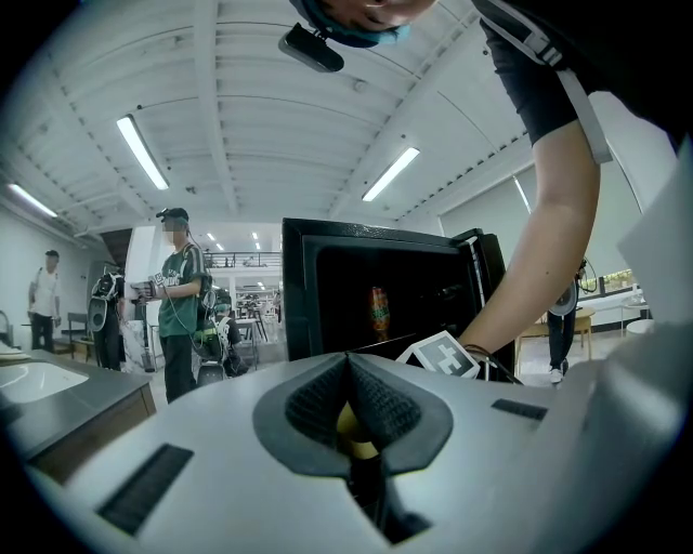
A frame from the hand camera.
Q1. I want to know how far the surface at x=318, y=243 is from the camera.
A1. 203 mm

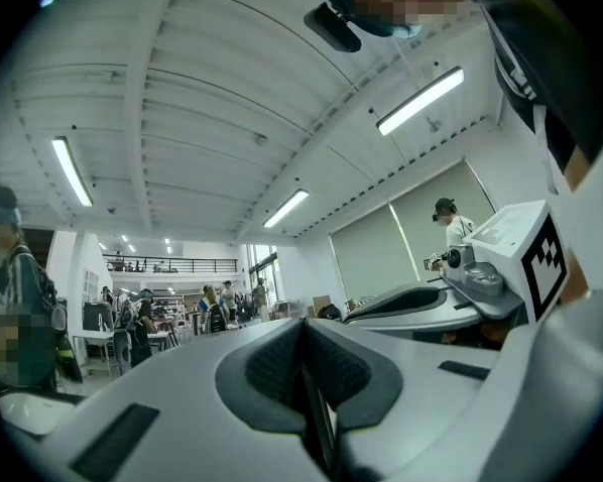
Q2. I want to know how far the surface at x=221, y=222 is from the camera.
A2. 3464 mm

